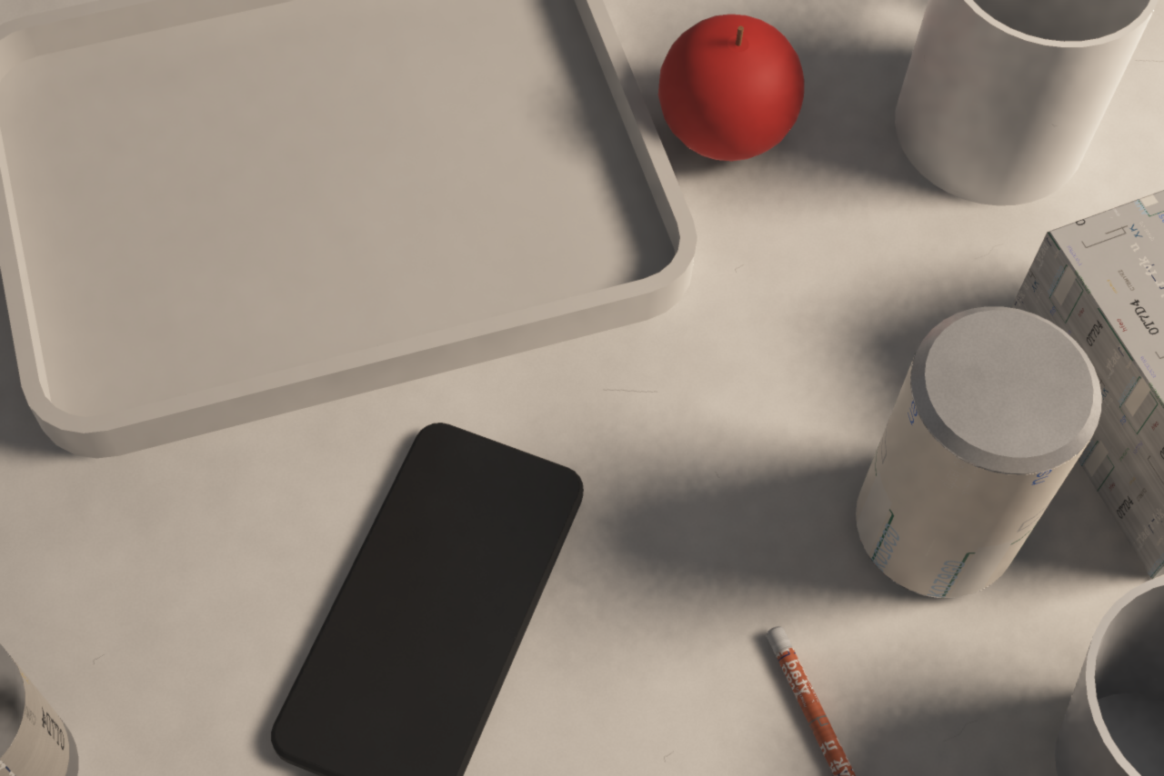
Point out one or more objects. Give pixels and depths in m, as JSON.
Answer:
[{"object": "can", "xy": [975, 449], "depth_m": 0.568}]

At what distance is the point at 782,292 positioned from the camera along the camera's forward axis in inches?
29.09

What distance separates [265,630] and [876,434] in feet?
0.86

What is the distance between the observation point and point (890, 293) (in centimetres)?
74.0

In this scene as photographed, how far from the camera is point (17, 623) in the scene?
65.7 centimetres

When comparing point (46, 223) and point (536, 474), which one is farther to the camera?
point (46, 223)

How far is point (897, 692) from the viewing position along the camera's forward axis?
0.65 metres

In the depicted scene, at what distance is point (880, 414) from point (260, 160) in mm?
299

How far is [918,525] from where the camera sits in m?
0.62

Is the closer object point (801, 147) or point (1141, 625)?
point (1141, 625)

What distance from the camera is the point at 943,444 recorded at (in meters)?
0.57

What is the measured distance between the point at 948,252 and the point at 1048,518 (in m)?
0.13

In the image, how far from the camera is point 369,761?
2.054 feet

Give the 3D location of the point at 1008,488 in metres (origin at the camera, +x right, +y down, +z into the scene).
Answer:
(0.146, 0.034, 0.578)

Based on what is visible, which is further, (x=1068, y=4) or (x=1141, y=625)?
(x=1068, y=4)

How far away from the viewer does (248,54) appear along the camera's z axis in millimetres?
791

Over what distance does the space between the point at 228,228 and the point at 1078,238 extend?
1.182 feet

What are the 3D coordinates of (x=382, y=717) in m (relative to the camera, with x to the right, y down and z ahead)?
(-0.075, 0.124, 0.634)
